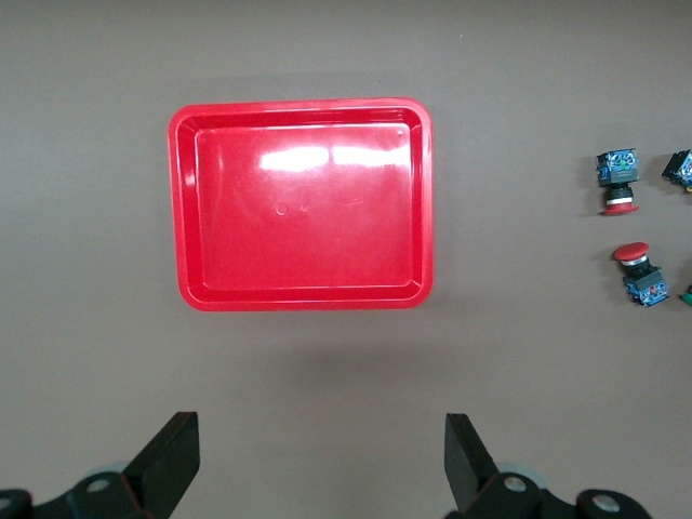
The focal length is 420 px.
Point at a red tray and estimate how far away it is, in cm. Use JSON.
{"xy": [304, 197], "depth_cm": 55.5}
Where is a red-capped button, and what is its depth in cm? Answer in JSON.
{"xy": [633, 251], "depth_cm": 52.7}
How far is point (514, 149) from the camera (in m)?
0.540
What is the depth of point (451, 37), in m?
0.525
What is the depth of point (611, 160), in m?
0.513
